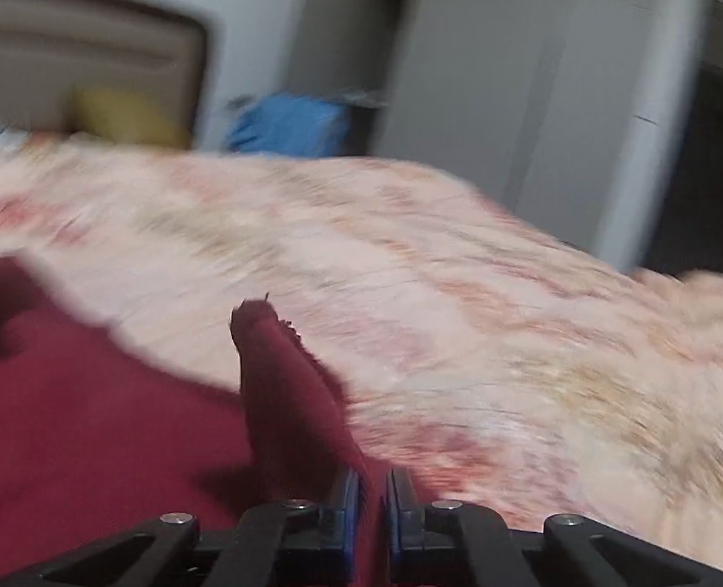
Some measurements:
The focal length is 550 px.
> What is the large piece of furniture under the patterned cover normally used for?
It's a bed, normally used for sleeping or resting on.
> Does the point at (698,224) or the point at (55,502) sit farther from the camera?
That would be the point at (698,224).
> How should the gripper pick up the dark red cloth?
Pinch the raised fold gently between the jaws and lift it slowly so the fabric doesn't snag.
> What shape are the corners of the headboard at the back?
Rounded
